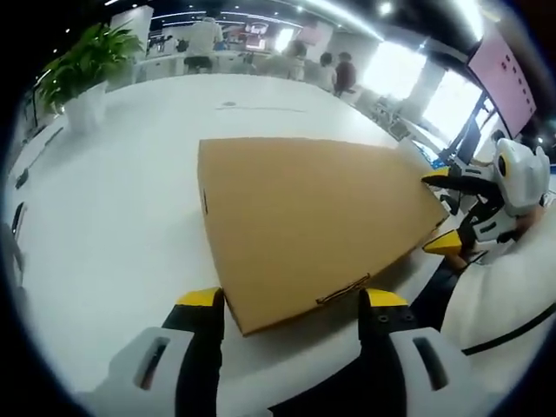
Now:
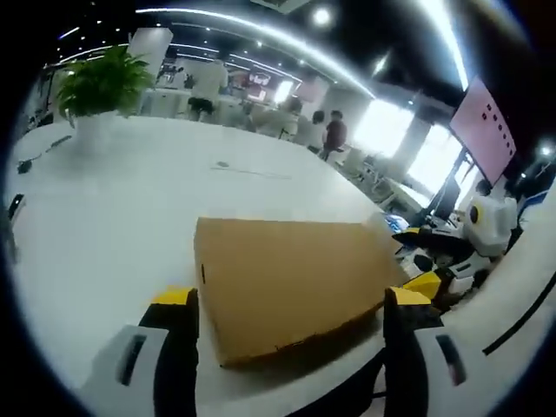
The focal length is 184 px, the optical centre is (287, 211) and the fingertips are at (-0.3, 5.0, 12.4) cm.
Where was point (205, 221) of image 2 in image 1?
[208, 143]
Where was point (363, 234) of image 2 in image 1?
[395, 158]
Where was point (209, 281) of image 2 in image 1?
[213, 210]
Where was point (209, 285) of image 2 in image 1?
[213, 216]
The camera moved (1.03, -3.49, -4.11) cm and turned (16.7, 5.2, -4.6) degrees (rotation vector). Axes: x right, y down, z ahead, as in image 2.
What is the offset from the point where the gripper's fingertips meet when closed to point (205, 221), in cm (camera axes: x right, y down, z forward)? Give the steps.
Same point in image 1: (208, 143)
Lens distortion: too large to triangulate
Depth by eye: about 19.2 cm
Right of the camera: about -9.3 cm
Down from the camera: about 1.2 cm
Offset = (right, down, depth) - fingertips = (-9.3, 1.2, 19.2) - (-0.3, 5.0, 12.4) = (-9.0, -3.8, 6.8) cm
Between the fingers? no
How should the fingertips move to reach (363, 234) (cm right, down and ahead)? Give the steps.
Same point in image 1: (395, 158)
Lens distortion: too large to triangulate
Depth by eye: about 31.7 cm
Right of the camera: about 13.9 cm
Down from the camera: about 4.1 cm
Offset = (right, down, depth) - fingertips = (13.9, 4.1, 31.7) - (-0.3, 5.0, 12.4) = (14.2, -0.9, 19.3) cm
Between the fingers? no
